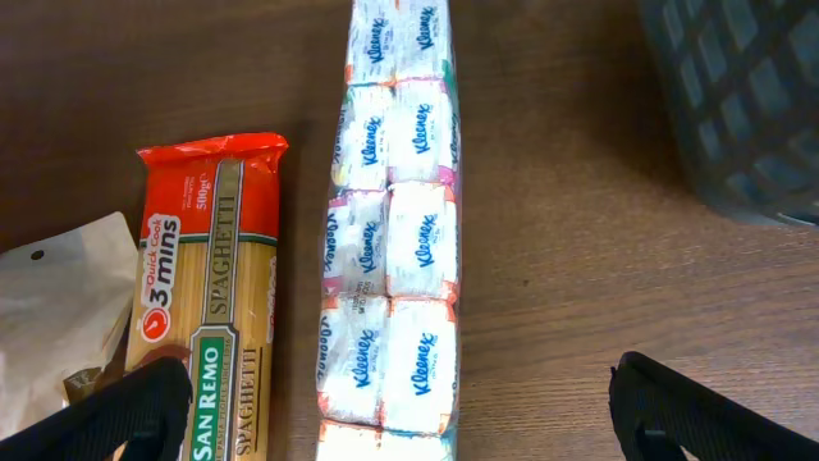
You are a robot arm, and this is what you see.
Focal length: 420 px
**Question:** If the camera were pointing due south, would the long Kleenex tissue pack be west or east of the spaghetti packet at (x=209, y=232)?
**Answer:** West.

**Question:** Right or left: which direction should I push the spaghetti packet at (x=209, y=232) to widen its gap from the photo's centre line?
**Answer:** Left.

